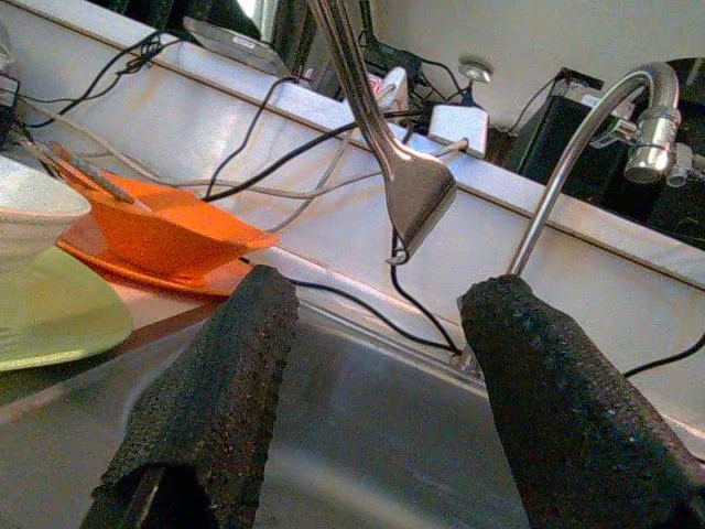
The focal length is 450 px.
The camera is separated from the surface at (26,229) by 7.1 in.
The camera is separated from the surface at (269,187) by 22.0 in.
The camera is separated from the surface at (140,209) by 13.1 in.
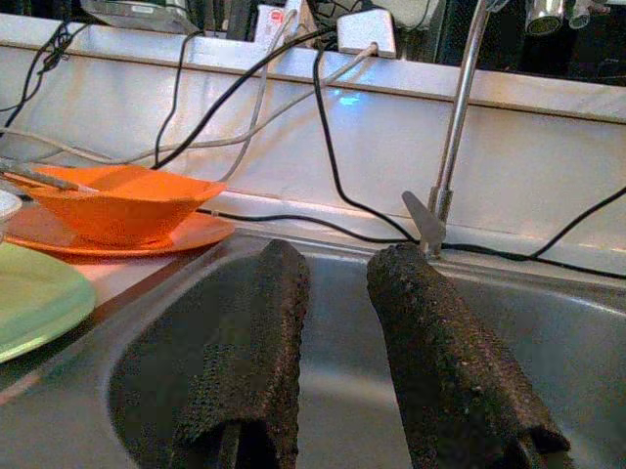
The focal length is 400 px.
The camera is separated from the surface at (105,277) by 12.1 in.
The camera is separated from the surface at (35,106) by 22.0 in.
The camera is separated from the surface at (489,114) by 19.3 in.
